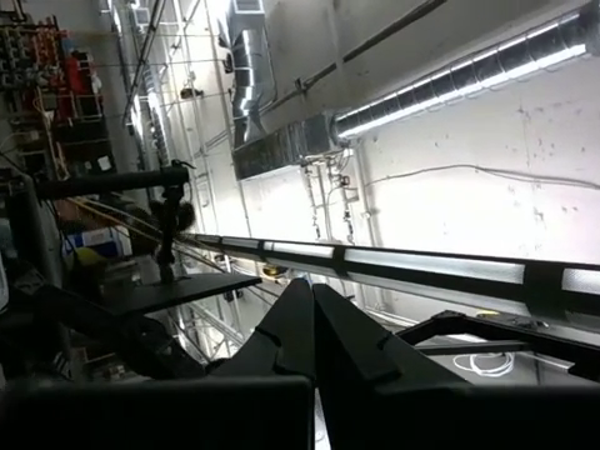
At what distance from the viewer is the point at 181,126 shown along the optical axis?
4587mm

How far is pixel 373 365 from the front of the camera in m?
0.06

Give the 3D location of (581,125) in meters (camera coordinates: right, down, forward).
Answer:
(1.108, -0.391, 1.646)

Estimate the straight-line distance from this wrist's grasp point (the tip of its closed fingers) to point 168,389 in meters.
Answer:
0.08

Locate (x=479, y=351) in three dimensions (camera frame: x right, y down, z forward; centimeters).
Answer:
(41.4, 29.4, 95.4)

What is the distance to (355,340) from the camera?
73mm

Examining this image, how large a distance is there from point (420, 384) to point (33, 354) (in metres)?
1.21

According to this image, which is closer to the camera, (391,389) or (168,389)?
(168,389)

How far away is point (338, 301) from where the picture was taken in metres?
0.09

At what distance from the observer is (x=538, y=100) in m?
1.76

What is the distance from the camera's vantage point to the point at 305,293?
0.313 ft

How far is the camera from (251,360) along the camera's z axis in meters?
0.06

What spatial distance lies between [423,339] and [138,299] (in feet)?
2.55

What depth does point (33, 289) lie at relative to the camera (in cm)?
62.9

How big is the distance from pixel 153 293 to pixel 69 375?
31.6 cm

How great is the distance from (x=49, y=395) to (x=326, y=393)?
62 mm

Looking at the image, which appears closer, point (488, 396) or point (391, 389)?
point (488, 396)

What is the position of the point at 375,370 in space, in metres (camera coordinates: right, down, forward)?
(0.012, 0.023, 0.063)

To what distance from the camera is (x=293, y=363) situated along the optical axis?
0.208 ft

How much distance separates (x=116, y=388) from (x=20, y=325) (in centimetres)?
121.2

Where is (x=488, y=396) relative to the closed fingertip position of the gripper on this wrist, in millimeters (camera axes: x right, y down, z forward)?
(13, -5, -73)

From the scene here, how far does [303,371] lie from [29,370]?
3.884 feet
